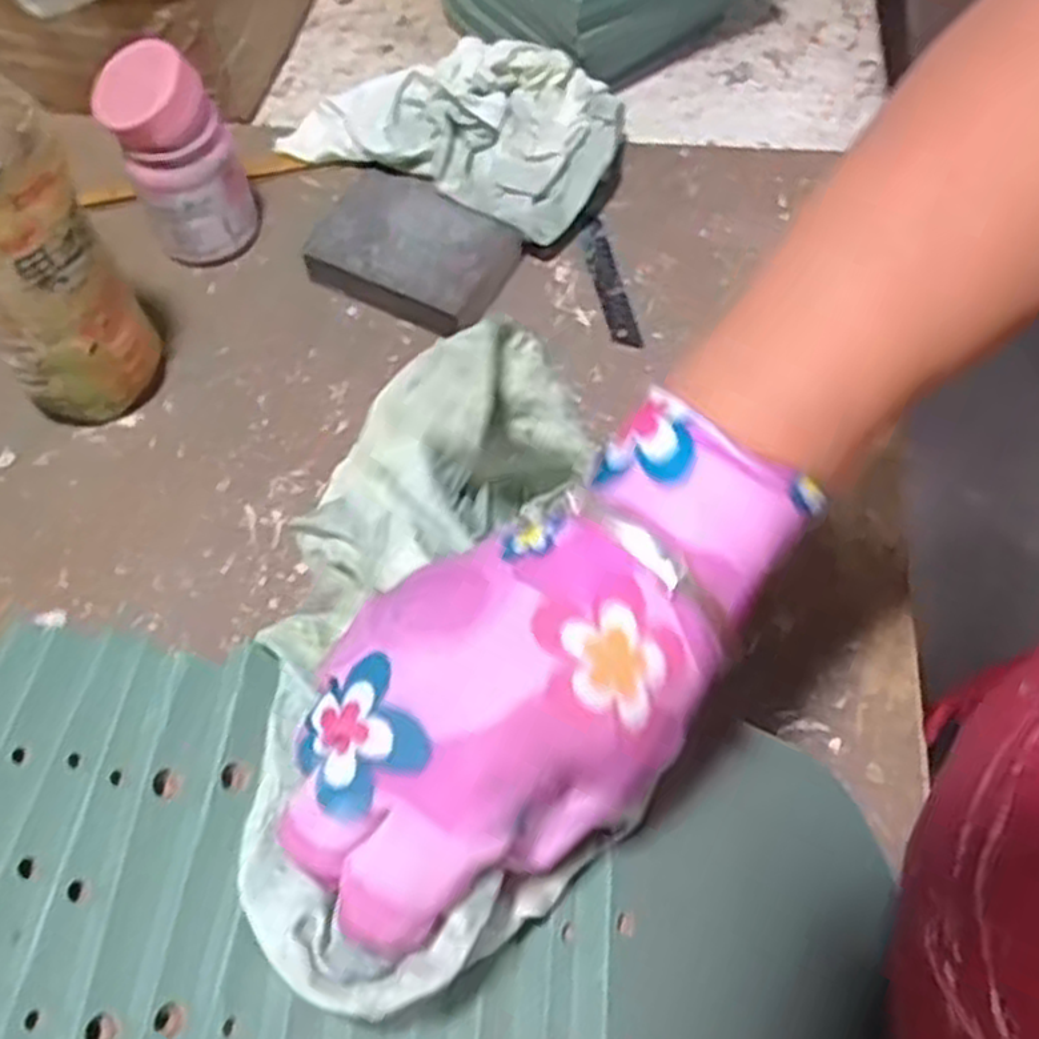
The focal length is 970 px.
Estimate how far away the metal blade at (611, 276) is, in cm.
53.2
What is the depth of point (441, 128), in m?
0.524
